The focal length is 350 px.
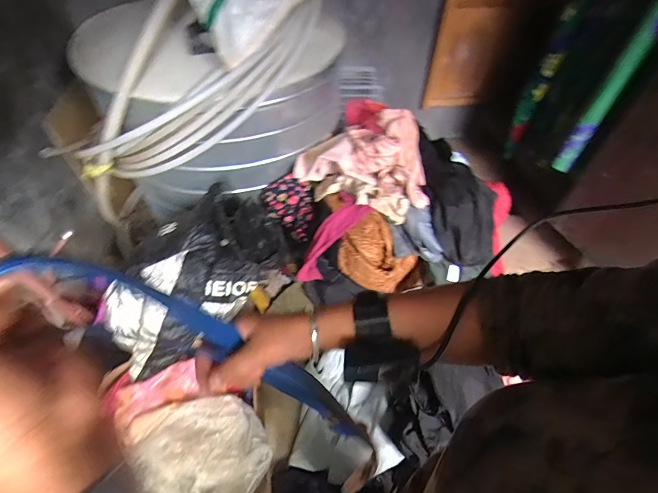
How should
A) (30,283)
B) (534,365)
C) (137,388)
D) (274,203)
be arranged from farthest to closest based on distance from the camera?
(274,203), (137,388), (30,283), (534,365)

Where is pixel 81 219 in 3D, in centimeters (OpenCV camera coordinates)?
(-102.6, -11.3, 145.2)

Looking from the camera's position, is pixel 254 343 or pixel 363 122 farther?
pixel 363 122

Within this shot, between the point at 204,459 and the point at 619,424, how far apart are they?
967 millimetres

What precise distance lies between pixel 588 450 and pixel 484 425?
6.7cm

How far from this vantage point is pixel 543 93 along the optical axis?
164.7cm

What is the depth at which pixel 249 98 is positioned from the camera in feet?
3.338

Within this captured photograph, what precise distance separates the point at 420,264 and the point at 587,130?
0.798 m

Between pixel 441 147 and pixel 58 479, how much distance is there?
4.145 feet

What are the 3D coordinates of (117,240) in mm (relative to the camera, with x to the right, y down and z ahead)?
(-968, -29, 1602)

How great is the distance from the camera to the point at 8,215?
3.590 ft

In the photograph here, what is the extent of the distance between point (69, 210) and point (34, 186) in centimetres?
21.2

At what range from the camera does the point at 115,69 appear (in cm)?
93.8

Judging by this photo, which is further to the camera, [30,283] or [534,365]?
[30,283]

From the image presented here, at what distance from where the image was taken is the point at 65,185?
53.78 inches

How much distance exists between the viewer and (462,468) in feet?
0.784

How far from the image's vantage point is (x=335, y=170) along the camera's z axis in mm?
1187

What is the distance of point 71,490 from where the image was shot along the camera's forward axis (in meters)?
0.176

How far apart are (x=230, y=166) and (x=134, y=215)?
0.970 metres

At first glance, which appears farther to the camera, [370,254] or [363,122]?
[363,122]

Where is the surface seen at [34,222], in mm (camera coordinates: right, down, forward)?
(-1006, -81, 1194)

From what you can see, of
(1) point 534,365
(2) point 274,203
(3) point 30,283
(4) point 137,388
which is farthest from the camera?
(2) point 274,203

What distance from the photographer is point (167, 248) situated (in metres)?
1.031
